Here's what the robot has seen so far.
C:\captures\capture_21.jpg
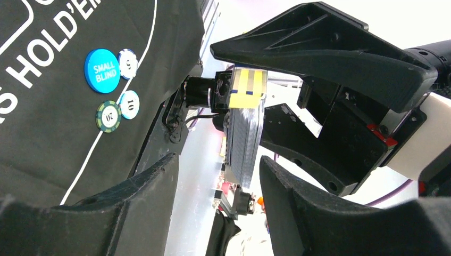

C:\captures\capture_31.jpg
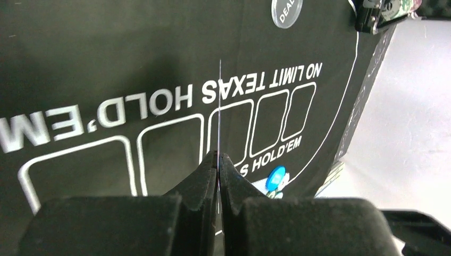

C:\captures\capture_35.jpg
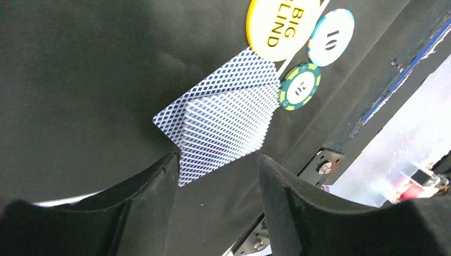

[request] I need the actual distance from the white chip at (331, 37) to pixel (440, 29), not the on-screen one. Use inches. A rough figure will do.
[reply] 6 inches
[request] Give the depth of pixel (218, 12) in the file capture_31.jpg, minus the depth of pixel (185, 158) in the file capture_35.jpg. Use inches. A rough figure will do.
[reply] 1 inch
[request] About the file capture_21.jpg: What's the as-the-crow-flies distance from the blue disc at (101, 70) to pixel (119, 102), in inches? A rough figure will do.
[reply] 2 inches
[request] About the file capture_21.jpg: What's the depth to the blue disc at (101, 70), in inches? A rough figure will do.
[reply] 10 inches
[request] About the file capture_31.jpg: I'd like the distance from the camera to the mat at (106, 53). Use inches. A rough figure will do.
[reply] 6 inches
